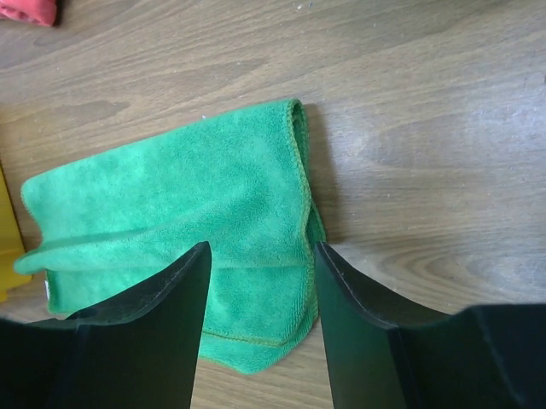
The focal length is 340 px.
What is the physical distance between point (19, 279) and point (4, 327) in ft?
1.379

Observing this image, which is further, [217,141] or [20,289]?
[20,289]

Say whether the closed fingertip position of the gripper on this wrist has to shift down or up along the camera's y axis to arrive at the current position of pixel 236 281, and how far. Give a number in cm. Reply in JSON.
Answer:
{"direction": "down", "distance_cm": 3.4}

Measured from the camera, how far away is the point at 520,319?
3.3 cm

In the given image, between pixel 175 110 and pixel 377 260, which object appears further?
pixel 175 110

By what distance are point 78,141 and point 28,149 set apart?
89 millimetres

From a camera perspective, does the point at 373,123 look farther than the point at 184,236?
No

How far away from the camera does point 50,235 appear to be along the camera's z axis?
326 millimetres

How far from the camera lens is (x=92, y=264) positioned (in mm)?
273

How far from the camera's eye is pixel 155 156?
0.247 m

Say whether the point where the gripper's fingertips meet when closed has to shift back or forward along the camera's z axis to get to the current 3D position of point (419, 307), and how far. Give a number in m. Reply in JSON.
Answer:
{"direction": "back", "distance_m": 0.071}

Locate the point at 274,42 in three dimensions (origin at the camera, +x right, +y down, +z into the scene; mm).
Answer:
(-1, -107, 216)

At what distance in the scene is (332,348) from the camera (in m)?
0.108

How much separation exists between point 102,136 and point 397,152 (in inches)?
10.01

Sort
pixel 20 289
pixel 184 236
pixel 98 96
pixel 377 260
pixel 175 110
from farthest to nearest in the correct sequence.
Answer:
pixel 20 289, pixel 98 96, pixel 175 110, pixel 184 236, pixel 377 260

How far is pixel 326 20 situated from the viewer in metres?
0.199

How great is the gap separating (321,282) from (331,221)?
0.084 meters

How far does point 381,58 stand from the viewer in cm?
18.8

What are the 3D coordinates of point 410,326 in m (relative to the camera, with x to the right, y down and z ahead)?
(0.018, 0.016, 0.044)

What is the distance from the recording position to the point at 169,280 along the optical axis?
100mm

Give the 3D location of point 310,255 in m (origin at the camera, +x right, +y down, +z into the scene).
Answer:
(0.021, 0.029, 0.200)

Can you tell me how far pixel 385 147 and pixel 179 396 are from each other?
0.519 ft

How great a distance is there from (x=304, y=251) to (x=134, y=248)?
13.0 cm

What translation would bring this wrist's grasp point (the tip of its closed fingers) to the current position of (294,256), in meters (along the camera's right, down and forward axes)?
(0.018, 0.011, 0.053)

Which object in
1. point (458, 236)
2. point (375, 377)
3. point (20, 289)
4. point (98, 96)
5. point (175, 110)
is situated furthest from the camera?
point (20, 289)

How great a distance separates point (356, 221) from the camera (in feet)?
0.667

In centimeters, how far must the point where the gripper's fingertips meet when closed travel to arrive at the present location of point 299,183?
6.1
